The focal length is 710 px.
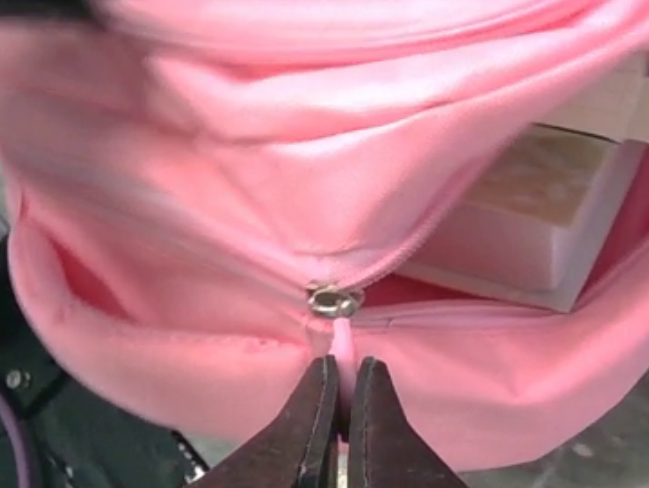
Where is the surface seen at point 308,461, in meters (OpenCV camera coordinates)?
(-0.002, 0.028, 0.089)

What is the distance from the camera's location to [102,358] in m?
0.210

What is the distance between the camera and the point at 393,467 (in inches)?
3.38

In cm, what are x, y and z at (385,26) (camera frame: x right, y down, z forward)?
(1.5, -5.2, 17.2)

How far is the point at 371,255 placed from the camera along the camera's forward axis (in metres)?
0.176

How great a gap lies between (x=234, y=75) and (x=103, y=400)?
274mm

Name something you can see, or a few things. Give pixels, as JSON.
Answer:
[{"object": "pale book", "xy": [545, 203]}]

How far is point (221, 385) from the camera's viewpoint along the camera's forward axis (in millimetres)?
200

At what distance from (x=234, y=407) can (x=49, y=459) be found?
0.831ft

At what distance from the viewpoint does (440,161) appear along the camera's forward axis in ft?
0.546

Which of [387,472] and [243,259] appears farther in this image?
[243,259]

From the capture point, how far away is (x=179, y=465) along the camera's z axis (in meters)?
0.377

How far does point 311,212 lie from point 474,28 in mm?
58

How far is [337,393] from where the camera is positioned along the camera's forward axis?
12.1 centimetres

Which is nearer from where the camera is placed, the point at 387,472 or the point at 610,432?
the point at 387,472

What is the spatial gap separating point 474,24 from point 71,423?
1.116ft

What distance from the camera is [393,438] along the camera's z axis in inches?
3.81

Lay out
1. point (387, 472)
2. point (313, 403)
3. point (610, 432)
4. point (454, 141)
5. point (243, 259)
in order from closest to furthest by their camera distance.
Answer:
point (387, 472), point (313, 403), point (454, 141), point (243, 259), point (610, 432)
